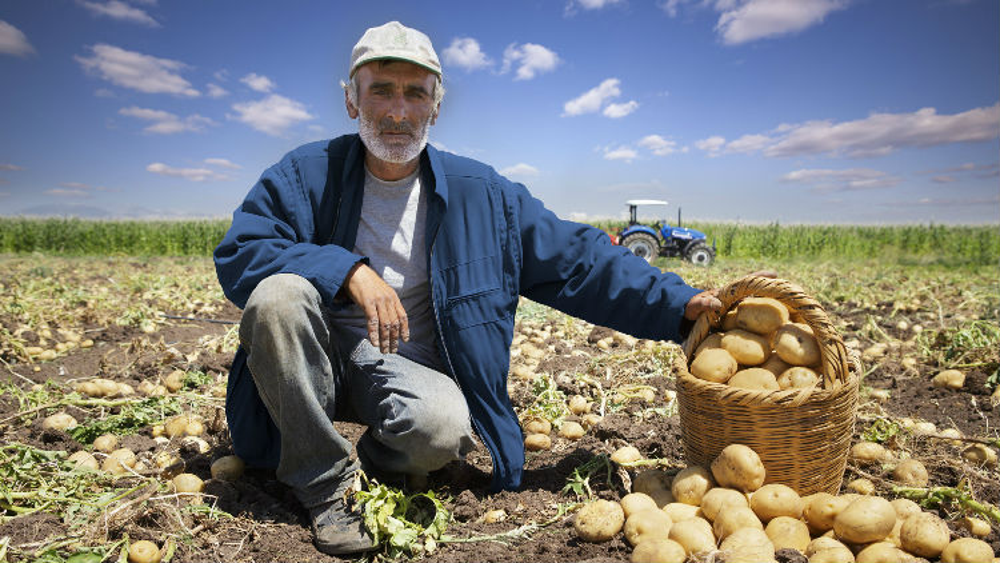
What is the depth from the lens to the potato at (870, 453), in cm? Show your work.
Edge pixels: (850, 453), (890, 453)
True span across the line of sight ≈ 17.7 cm
Span in pixels = 890 − 850 = 40 px
Focal length ≈ 610 px
Distance = focal length × true span ÷ span in pixels = 610 × 17.7 ÷ 40 = 269.9 cm
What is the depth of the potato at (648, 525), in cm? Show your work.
Edge pixels: (624, 531), (671, 519)
True span across the line of sight ≈ 17.1 cm
Span in pixels = √((671 − 624)² + (531 − 519)²) = 49 px
Distance = focal length × true span ÷ span in pixels = 610 × 17.1 ÷ 49 = 212.9 cm
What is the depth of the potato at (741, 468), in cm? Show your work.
Edge pixels: (710, 468), (764, 468)
True span across the line of sight ≈ 19.5 cm
Span in pixels = 764 − 710 = 54 px
Distance = focal length × true span ÷ span in pixels = 610 × 19.5 ÷ 54 = 220.3 cm
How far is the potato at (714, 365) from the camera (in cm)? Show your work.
Edge pixels: (690, 366), (738, 366)
True span across the line of sight ≈ 18.8 cm
Span in pixels = 738 − 690 = 48 px
Distance = focal length × true span ÷ span in pixels = 610 × 18.8 ÷ 48 = 238.9 cm
